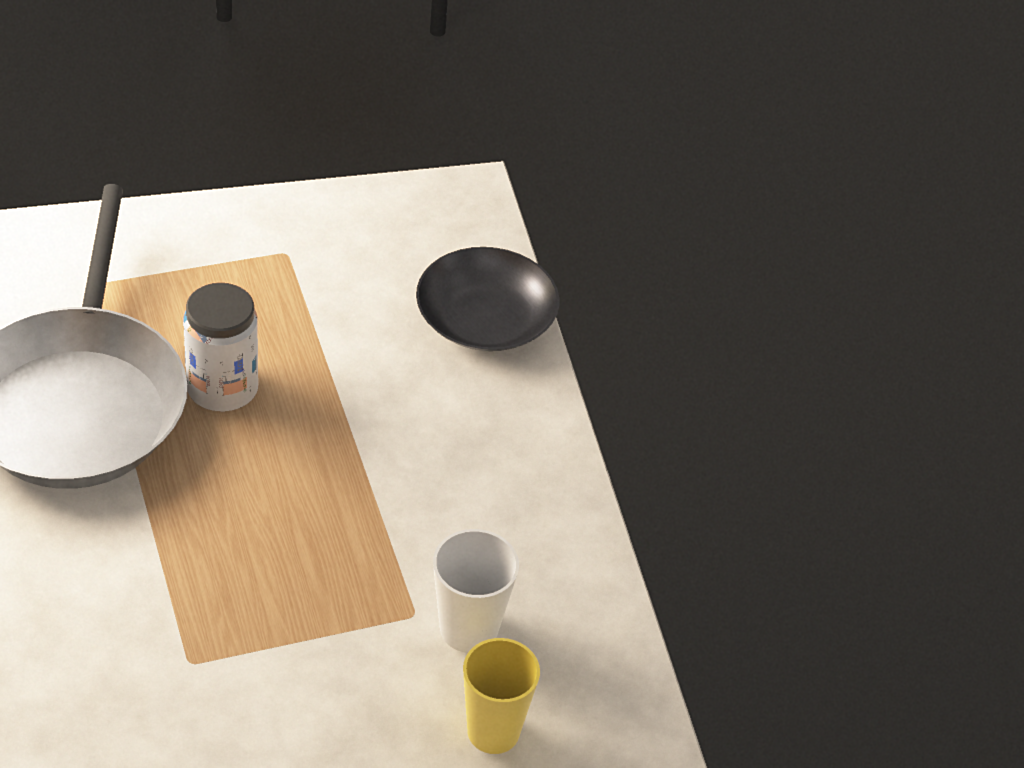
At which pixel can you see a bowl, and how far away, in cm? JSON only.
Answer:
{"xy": [487, 298], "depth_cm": 243.5}

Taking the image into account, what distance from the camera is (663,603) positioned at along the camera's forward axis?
119.71 inches

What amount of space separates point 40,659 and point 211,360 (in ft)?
1.180

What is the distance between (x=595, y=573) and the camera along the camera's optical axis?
218.9cm

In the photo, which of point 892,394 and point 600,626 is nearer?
point 600,626

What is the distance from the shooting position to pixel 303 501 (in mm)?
2222

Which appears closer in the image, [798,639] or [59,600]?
[59,600]

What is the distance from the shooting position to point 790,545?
3.129 metres

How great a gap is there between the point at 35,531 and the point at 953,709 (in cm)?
137.3

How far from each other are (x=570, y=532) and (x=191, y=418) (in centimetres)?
42.1

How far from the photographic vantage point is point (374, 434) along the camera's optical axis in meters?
2.291

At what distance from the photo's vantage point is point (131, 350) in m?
2.322

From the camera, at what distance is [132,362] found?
2324 mm

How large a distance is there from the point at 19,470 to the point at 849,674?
1302mm

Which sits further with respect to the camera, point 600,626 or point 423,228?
point 423,228

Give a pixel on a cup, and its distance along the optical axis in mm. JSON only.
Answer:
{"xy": [473, 574], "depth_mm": 2116}

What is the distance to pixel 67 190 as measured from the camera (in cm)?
350.9

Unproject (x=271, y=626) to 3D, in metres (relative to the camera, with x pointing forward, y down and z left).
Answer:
(2.114, 0.237, 0.236)

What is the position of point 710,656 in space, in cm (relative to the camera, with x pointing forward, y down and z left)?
(298.6, 37.7, -27.5)
